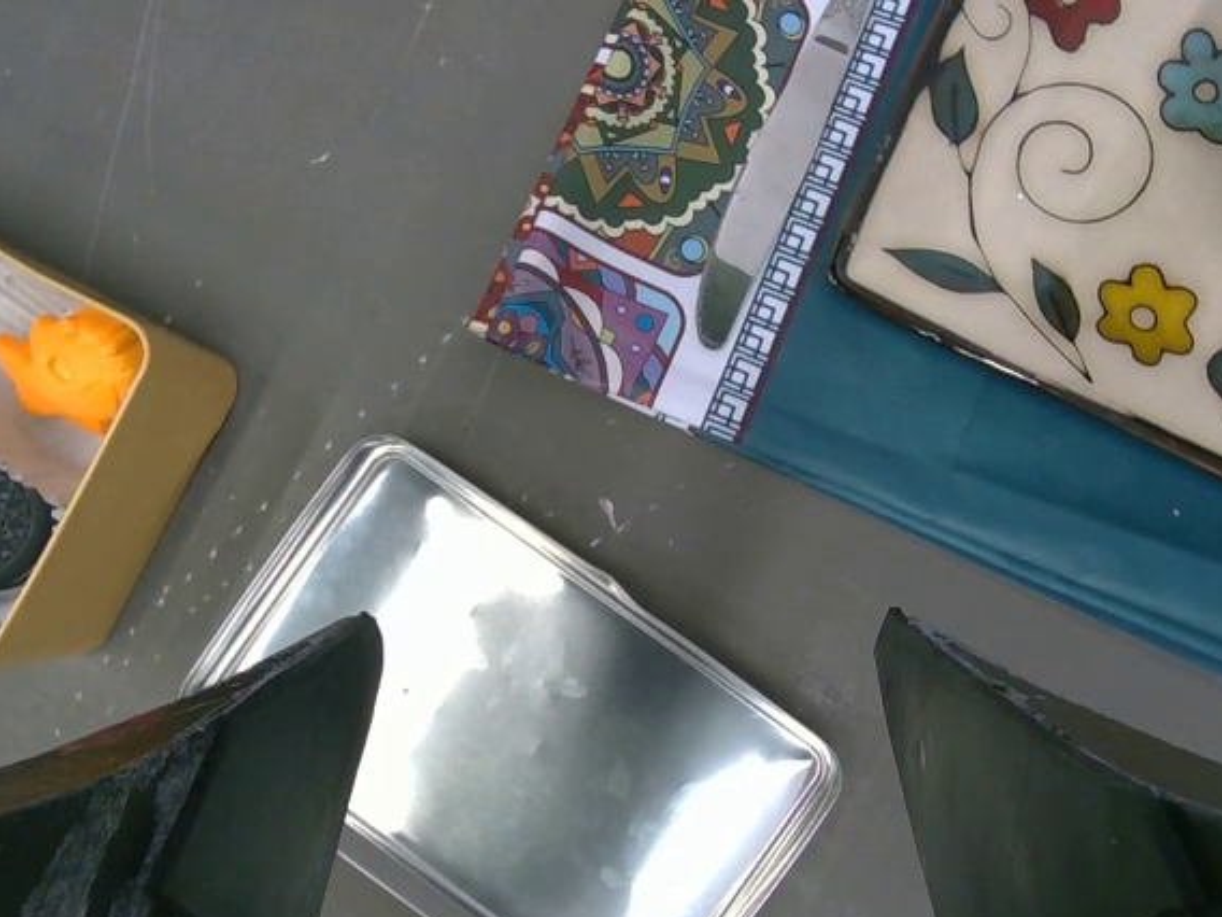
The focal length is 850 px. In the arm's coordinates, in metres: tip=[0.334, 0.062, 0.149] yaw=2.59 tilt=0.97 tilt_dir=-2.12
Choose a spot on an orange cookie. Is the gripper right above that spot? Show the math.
Orange cookie: pixel (69, 362)
Spot straight below the gripper: (636, 623)
Gap right in the picture ≈ -0.173 m
Gap up in the picture ≈ 0.078 m
Picture right, in the arm's axes = (cos(yaw), sin(yaw)) = (cos(2.59), sin(2.59)) = (-0.852, 0.524)
Picture up, in the arm's axes = (-sin(yaw), cos(yaw)) = (-0.524, -0.852)
Move = gap right * picture right + gap up * picture up = -0.173 * (-0.852, 0.524) + 0.078 * (-0.524, -0.852) = (0.107, -0.157) m
Target = tip + move = (0.334, 0.062) + (0.107, -0.157) = (0.441, -0.095) m
Distance to move = sqrt(0.107^2 + (-0.157)^2) = 0.190 m
Lined up (within 0.02 m)? 0.190 >= 0.02, so no
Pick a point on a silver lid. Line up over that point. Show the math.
Silver lid: pixel (521, 776)
Spot straight below the gripper: (636, 623)
Gap right in the picture ≈ -0.038 m
Gap up in the picture ≈ -0.051 m
Picture right, in the arm's axes = (cos(yaw), sin(yaw)) = (cos(2.59), sin(2.59)) = (-0.852, 0.524)
Picture up, in the arm's axes = (-sin(yaw), cos(yaw)) = (-0.524, -0.852)
Move = gap right * picture right + gap up * picture up = -0.038 * (-0.852, 0.524) + (-0.051) * (-0.524, -0.852) = (0.059, 0.024) m
Target = tip + move = (0.334, 0.062) + (0.059, 0.024) = (0.393, 0.086) m
Distance to move = sqrt(0.059^2 + 0.024^2) = 0.064 m
Lined up before moving (within 0.02 m)? 0.064 >= 0.02, so no
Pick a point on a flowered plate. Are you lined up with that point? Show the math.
Flowered plate: pixel (1124, 237)
Spot straight below the gripper: (636, 623)
Gap right in the picture ≈ 0.159 m
Gap up in the picture ≈ 0.126 m
Picture right, in the arm's axes = (cos(yaw), sin(yaw)) = (cos(2.59), sin(2.59)) = (-0.852, 0.524)
Picture up, in the arm's axes = (-sin(yaw), cos(yaw)) = (-0.524, -0.852)
Move = gap right * picture right + gap up * picture up = 0.159 * (-0.852, 0.524) + 0.126 * (-0.524, -0.852) = (-0.201, -0.024) m
Target = tip + move = (0.334, 0.062) + (-0.201, -0.024) = (0.133, 0.038) m
Distance to move = sqrt((-0.201)^2 + (-0.024)^2) = 0.202 m
Lined up (within 0.02 m)? 0.202 >= 0.02, so no
